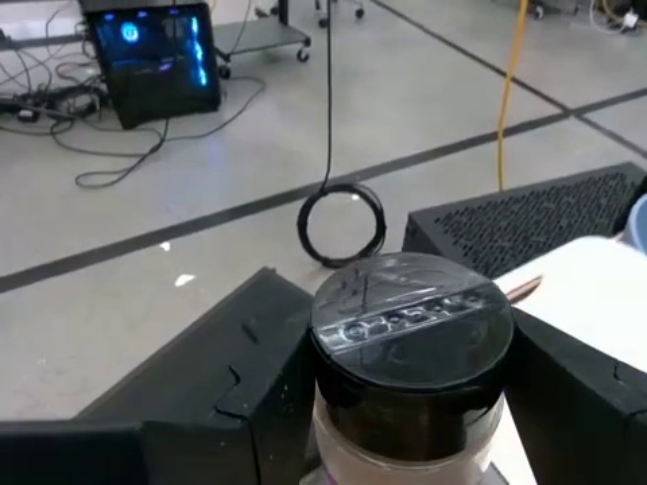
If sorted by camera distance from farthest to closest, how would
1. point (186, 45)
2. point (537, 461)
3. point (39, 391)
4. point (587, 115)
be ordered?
1. point (587, 115)
2. point (186, 45)
3. point (39, 391)
4. point (537, 461)

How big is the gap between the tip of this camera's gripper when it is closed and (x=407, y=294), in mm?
17

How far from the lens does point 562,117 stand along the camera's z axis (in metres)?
2.25

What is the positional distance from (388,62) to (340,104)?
0.64 meters

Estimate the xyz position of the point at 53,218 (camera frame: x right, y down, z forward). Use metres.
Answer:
(-0.930, -0.081, 1.590)

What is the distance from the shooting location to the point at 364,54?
271.9 cm

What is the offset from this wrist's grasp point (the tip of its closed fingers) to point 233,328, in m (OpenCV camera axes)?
(-0.159, 0.114, 0.591)

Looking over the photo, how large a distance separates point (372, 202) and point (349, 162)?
57.2cm

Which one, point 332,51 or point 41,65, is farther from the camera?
point 332,51

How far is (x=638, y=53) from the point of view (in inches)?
117.24

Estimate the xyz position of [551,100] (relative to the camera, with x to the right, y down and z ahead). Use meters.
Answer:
(1.318, -0.821, 2.407)

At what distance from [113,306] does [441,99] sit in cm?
187.8

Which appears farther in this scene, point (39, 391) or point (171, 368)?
point (39, 391)

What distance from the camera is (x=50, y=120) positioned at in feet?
6.70

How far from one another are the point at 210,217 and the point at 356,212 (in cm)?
52.3

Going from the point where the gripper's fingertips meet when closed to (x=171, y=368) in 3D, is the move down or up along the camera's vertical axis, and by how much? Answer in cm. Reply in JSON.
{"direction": "down", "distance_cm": 16.2}

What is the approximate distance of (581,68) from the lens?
108.02 inches

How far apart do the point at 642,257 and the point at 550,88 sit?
9.014ft

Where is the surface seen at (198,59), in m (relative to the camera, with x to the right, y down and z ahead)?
(-0.551, -0.815, 2.006)

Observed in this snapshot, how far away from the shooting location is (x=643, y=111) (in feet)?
7.69

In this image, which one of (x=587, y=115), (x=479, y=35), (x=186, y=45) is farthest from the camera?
(x=479, y=35)

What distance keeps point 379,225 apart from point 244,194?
585 millimetres

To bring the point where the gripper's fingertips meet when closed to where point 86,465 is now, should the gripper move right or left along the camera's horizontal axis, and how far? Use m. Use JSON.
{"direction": "left", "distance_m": 0.039}

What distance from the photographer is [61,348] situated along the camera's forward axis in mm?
1222

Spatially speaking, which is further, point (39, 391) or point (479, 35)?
point (479, 35)

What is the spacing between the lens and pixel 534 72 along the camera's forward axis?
2.66m

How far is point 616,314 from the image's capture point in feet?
0.60
